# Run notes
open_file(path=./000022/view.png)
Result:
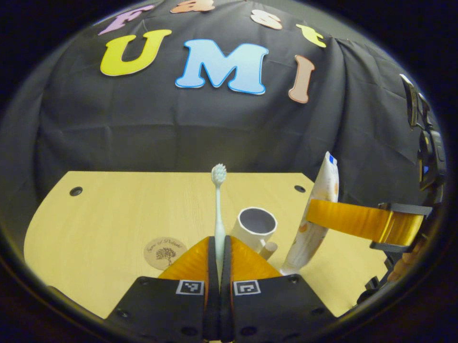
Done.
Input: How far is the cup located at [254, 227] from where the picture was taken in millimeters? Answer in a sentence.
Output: The depth is 316 millimetres.
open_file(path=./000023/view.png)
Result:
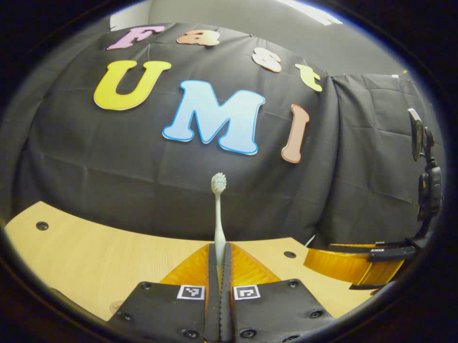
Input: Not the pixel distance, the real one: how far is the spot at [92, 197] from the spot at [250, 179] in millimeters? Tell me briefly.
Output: Looks like 744 millimetres.
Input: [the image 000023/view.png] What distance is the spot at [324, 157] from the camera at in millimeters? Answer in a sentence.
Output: Its depth is about 777 millimetres.
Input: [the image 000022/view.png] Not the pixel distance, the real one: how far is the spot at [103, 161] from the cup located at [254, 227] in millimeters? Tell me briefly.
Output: Around 811 millimetres, point to point.
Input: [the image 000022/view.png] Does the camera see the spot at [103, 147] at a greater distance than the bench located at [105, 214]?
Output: Yes
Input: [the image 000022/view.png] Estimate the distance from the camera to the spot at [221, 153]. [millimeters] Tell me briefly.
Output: Maybe 779 millimetres.
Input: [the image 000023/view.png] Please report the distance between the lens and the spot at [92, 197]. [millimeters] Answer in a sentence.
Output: It's roughly 454 millimetres from the lens.
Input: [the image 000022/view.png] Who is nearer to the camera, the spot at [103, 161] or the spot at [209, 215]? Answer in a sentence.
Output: The spot at [209, 215] is nearer the lens.
